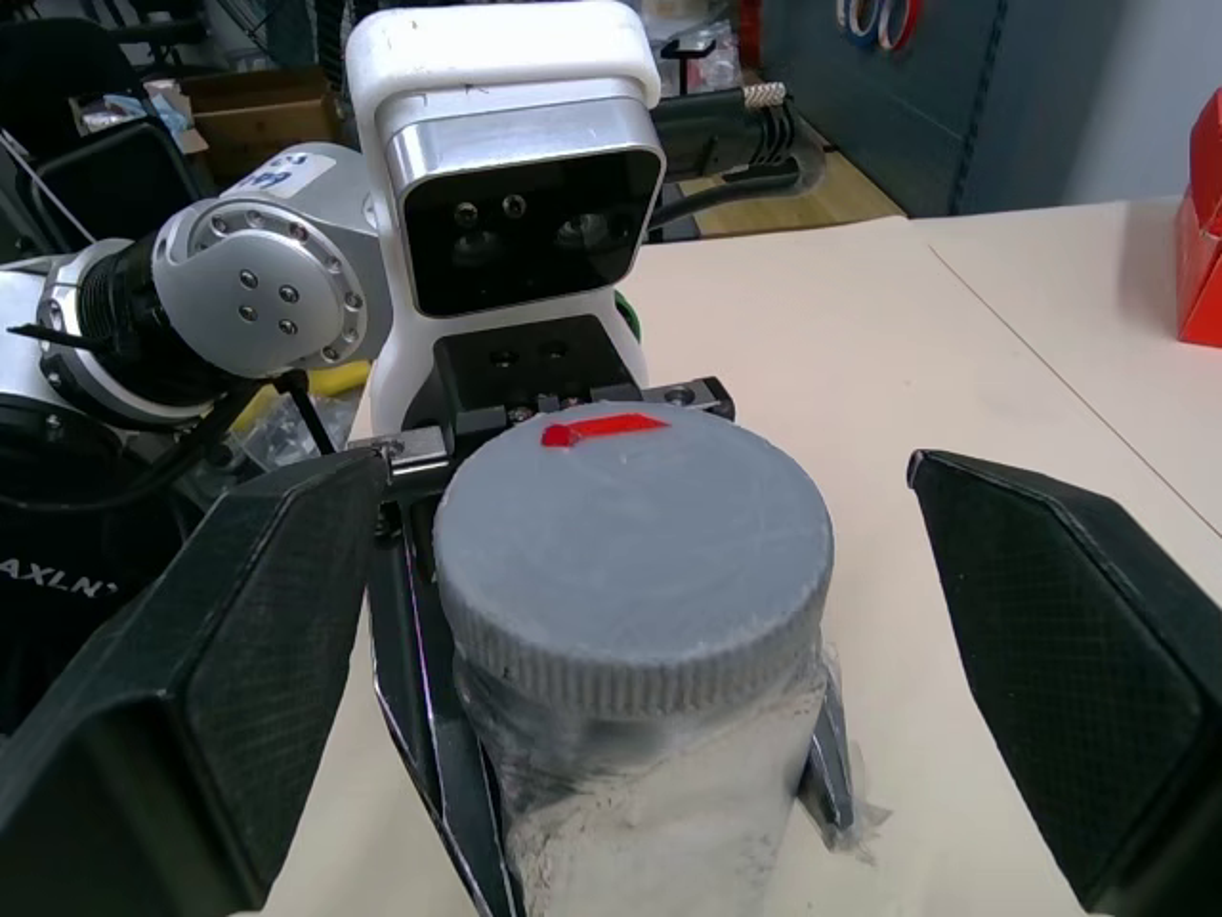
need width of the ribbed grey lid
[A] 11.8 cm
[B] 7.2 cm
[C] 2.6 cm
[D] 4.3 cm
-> D
